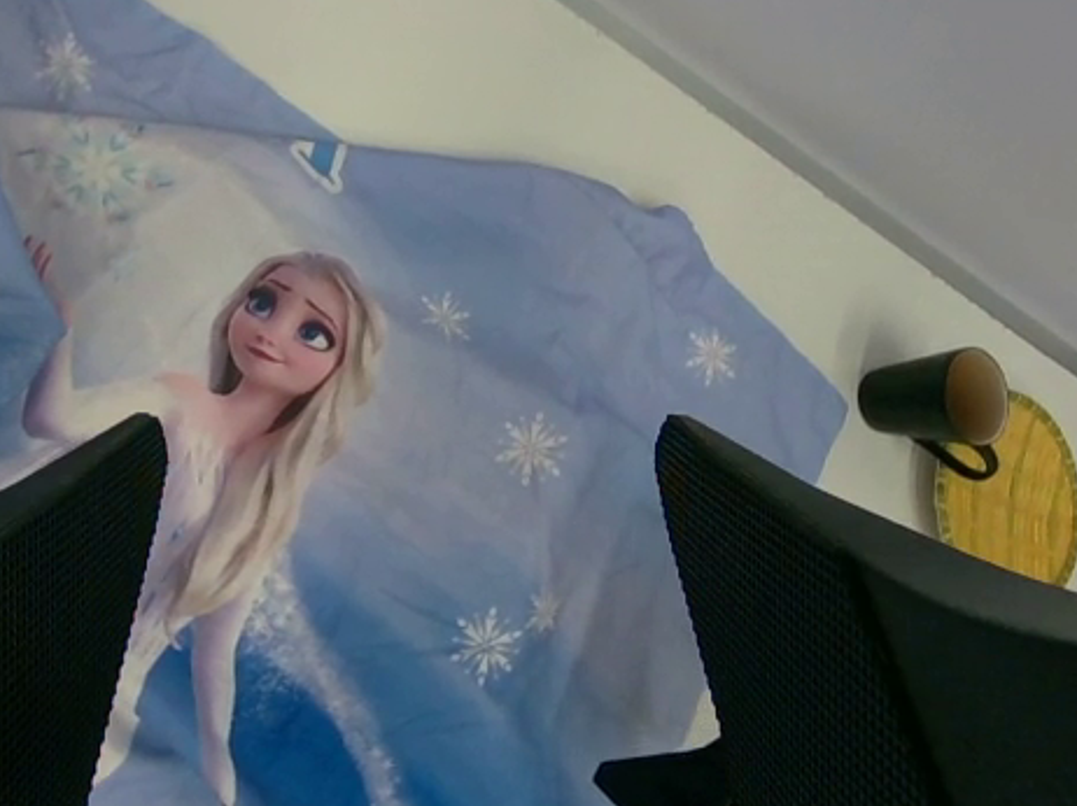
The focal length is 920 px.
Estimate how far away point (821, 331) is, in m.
0.683
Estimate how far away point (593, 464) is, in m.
0.566
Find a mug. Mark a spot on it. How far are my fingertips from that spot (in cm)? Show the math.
Where the fingertips would meet: at (408, 436), depth ≈ 14.9 cm
Mug: at (942, 399), depth ≈ 62.4 cm
Forward = object depth - fingertip depth = 62.4 - 14.9 = 47.5 cm
Right of the fingertips ≈ 35.6 cm
Down from the fingertips ≈ 3.4 cm
Distance = √(forward² + right² + down²) = √(47.5² + 35.6² + 3.4²) = 59.5 cm
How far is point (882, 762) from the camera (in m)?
0.080
